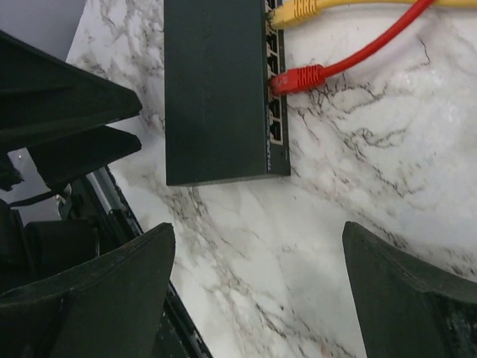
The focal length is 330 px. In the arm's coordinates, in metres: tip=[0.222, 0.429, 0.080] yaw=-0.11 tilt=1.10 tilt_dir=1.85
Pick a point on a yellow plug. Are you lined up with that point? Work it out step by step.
Yellow plug: at (297, 11)
Where the gripper would land, going straight down: (326, 226)
Gap right in the image ≈ -0.004 m
Gap up in the image ≈ 0.129 m
Image right, in the arm's axes = (cos(yaw), sin(yaw)) = (cos(-0.11), sin(-0.11)) = (0.994, -0.110)
Image up, in the arm's axes = (-sin(yaw), cos(yaw)) = (0.110, 0.994)
Move = gap right × image right + gap up × image up = -0.004 × (0.994, -0.110) + 0.129 × (0.110, 0.994) = (0.010, 0.129) m
Target = tip + move = (0.222, 0.429) + (0.010, 0.129) = (0.232, 0.558) m
Length of the move = √(0.010² + 0.129²) = 0.129 m
Lined up (within 0.02 m)? 0.129 ≥ 0.02, so no
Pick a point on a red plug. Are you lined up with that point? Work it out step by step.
Red plug: at (298, 79)
Where the gripper would land, going straight down: (326, 226)
Gap right in the image ≈ -0.006 m
Gap up in the image ≈ 0.087 m
Image right, in the arm's axes = (cos(yaw), sin(yaw)) = (cos(-0.11), sin(-0.11)) = (0.994, -0.110)
Image up, in the arm's axes = (-sin(yaw), cos(yaw)) = (0.110, 0.994)
Move = gap right × image right + gap up × image up = -0.006 × (0.994, -0.110) + 0.087 × (0.110, 0.994) = (0.004, 0.087) m
Target = tip + move = (0.222, 0.429) + (0.004, 0.087) = (0.226, 0.516) m
Length of the move = √(0.004² + 0.087²) = 0.087 m
Lined up (within 0.02 m)? 0.087 ≥ 0.02, so no
